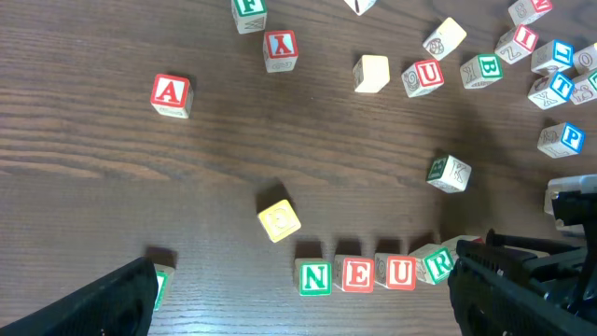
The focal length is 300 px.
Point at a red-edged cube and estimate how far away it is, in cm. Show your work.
Location: (353, 267)
Edge pixels: (354, 256), (354, 291)
Size in pixels = 291 − 256 = 35 px
Physical size ≈ 3.2 cm
Distance = focal length × physical size ÷ size in pixels = 300 × 3.2 ÷ 35 = 27.4 cm
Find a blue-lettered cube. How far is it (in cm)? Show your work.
Location: (561, 143)
Edge pixels: (558, 125), (564, 156)
Size in pixels = √((564 − 558)² + (156 − 125)²) = 32 px
Physical size ≈ 3.8 cm
Distance = focal length × physical size ÷ size in pixels = 300 × 3.8 ÷ 32 = 35.6 cm
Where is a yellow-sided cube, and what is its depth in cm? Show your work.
Location: (278, 218)
Edge pixels: (272, 206), (287, 235)
Size in pixels = √((287 − 272)² + (235 − 206)²) = 33 px
Physical size ≈ 3.0 cm
Distance = focal length × physical size ÷ size in pixels = 300 × 3.0 ÷ 33 = 27.3 cm
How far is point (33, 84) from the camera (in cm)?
28.4
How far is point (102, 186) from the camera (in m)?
0.28
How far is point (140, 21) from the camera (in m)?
0.31
